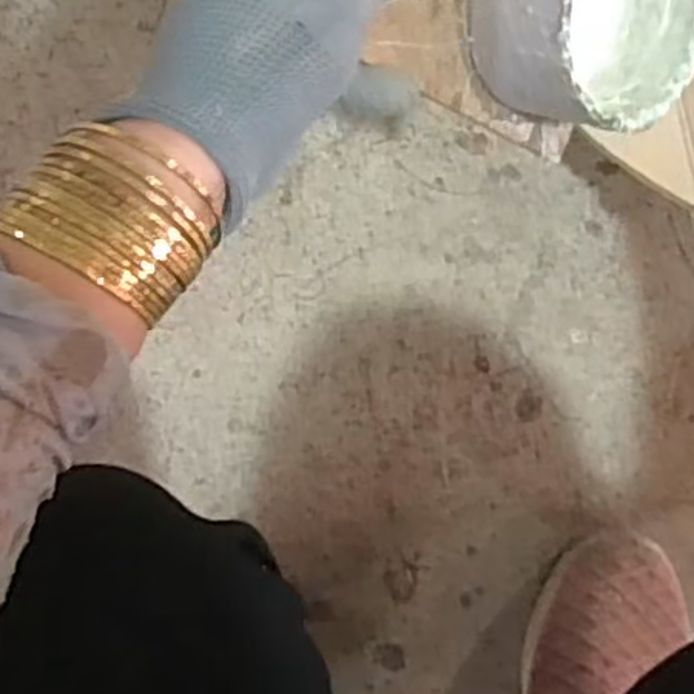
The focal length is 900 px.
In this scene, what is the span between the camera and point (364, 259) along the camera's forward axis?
0.540 metres

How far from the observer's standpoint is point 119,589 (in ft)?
1.282

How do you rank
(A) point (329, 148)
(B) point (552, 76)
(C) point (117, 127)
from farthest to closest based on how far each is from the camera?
(A) point (329, 148) → (B) point (552, 76) → (C) point (117, 127)

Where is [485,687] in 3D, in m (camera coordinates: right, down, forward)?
(0.080, 0.194, 0.582)

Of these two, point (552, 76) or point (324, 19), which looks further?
point (552, 76)

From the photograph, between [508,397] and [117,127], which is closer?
[117,127]

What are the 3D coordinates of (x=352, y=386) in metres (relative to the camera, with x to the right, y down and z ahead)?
(0.003, 0.020, 0.549)

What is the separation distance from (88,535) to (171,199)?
0.203m

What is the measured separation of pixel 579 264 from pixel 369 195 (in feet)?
0.440

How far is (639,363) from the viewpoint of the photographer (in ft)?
1.841

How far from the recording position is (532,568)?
1.878ft

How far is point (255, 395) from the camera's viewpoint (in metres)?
0.544

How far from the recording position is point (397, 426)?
555 millimetres

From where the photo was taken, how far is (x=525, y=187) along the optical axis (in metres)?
0.543

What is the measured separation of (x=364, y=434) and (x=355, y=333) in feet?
0.194

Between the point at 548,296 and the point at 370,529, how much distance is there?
0.571 ft

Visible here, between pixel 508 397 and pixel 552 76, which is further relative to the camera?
pixel 508 397

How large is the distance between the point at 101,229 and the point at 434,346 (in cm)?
34.9

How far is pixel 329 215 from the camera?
534mm

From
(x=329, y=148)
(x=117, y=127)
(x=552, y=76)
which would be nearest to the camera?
(x=117, y=127)

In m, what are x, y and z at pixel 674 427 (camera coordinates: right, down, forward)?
(0.196, 0.044, 0.570)

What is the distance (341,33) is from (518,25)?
90 mm

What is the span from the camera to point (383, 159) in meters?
0.533
